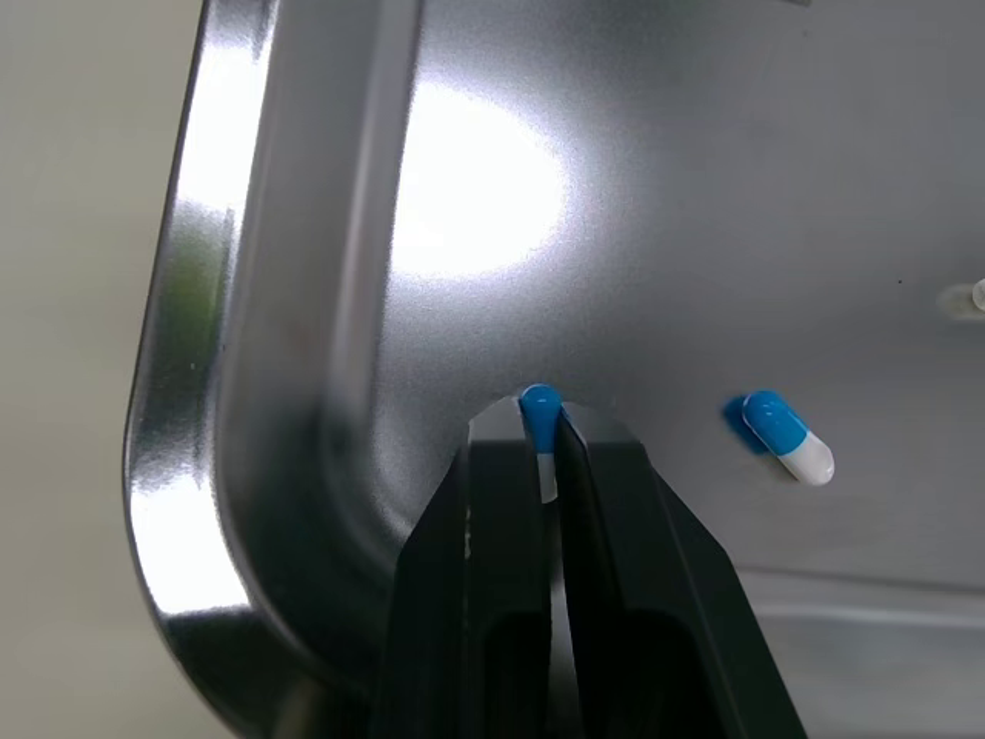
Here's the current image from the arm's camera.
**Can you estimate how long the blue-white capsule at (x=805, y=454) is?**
close to 2.1 cm

